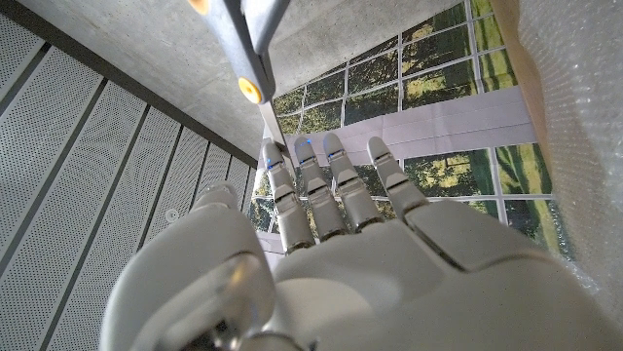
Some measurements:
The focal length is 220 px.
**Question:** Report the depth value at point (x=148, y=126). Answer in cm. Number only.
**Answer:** 124.4

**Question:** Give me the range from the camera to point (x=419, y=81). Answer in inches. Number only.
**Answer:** 27.0

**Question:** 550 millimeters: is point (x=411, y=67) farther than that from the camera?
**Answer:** Yes

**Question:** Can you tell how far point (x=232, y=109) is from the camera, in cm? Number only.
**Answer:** 134.7

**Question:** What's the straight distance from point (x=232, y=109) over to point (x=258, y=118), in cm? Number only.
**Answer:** 16.4

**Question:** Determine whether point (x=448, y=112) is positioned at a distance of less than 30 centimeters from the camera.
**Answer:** No

